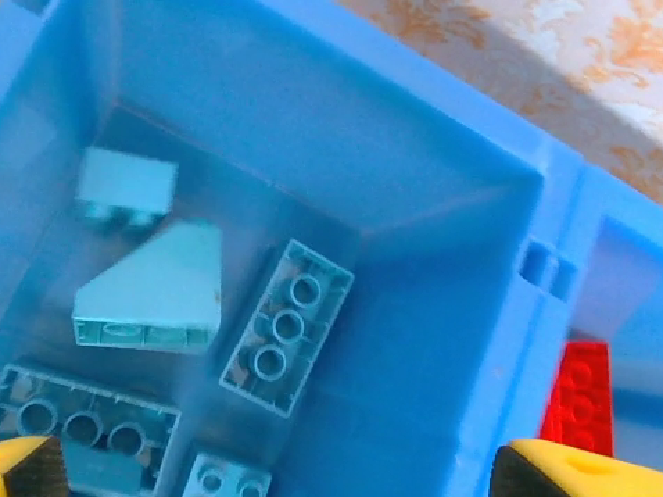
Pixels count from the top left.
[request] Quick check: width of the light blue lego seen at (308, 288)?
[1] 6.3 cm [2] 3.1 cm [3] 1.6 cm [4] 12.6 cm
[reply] [2]
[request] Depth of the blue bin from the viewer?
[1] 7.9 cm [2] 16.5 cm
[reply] [2]
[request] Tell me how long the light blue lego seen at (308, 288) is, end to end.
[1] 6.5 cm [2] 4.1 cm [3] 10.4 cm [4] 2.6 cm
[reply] [1]
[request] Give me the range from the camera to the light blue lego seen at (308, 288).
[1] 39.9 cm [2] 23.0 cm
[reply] [2]
